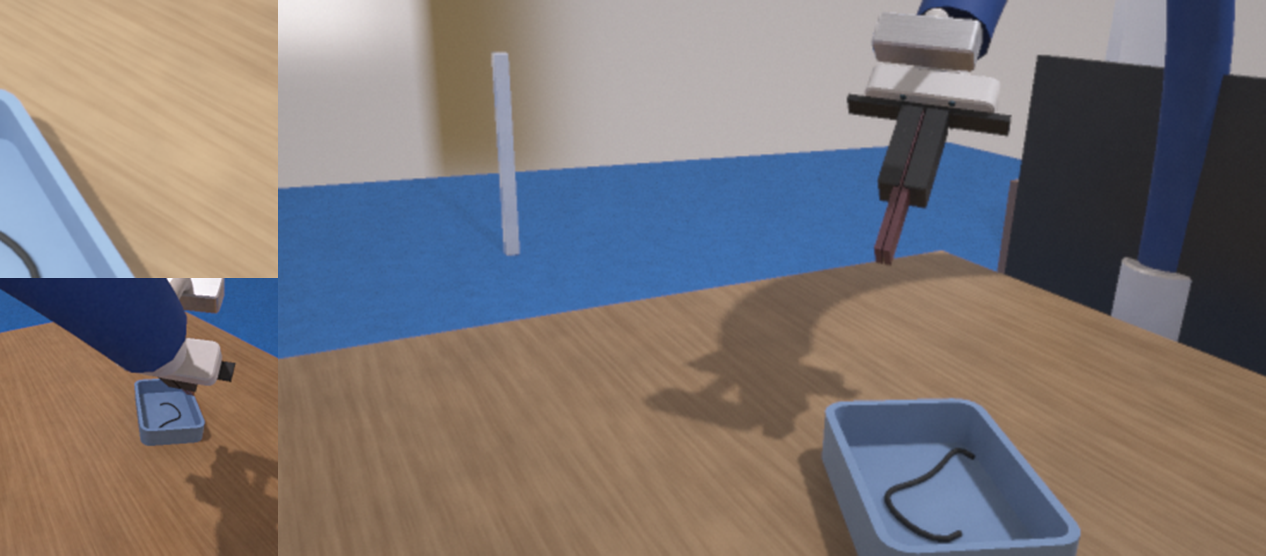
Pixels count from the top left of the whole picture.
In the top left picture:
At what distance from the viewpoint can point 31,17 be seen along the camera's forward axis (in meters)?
0.366

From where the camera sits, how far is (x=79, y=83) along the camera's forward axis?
1.101 feet

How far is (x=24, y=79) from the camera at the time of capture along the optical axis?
33.6 cm

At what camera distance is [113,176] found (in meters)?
0.298
